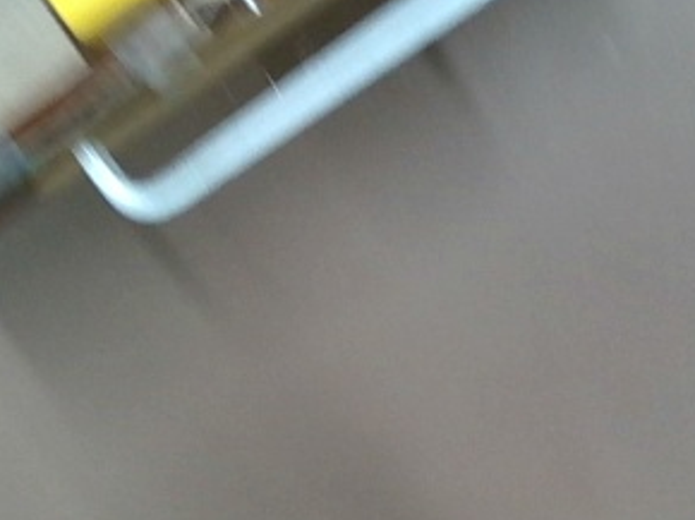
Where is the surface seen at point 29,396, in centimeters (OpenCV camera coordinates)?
(-16.6, 7.3, 50.3)

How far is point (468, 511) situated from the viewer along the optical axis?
484mm

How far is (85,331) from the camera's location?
0.496 m

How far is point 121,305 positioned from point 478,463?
20.3cm

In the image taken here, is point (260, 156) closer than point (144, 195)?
No

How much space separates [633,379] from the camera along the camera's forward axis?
1.537ft

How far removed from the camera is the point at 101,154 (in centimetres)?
33.0

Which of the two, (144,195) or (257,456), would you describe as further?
(257,456)

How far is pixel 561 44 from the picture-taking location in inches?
17.96

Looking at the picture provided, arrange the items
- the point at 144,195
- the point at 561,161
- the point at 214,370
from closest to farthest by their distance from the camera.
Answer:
the point at 144,195, the point at 561,161, the point at 214,370

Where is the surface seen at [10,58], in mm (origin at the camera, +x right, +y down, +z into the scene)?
(-126, -75, 370)

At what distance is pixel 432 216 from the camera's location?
1.547ft

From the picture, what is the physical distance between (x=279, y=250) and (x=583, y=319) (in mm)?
160

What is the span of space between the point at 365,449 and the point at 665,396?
160mm

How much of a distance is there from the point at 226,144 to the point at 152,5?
53 millimetres

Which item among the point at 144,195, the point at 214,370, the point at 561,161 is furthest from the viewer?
the point at 214,370

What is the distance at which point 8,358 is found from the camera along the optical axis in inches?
19.76

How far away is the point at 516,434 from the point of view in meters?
0.478

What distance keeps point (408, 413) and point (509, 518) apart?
7.9cm

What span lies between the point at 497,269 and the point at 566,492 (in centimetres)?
12.5

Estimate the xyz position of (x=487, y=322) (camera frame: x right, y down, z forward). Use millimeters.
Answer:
(73, 32, 474)

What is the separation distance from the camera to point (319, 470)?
19.33 inches
